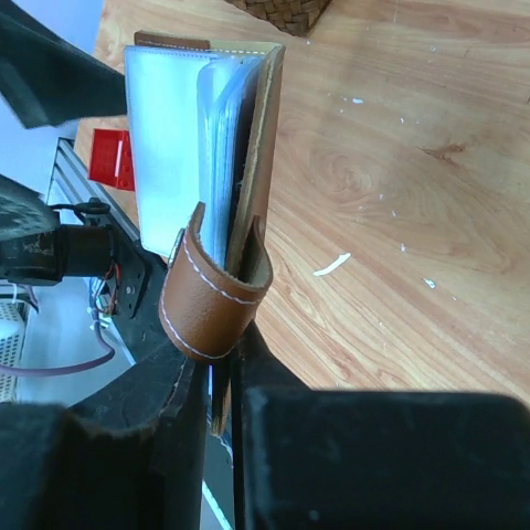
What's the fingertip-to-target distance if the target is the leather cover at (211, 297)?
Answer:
5.2 centimetres.
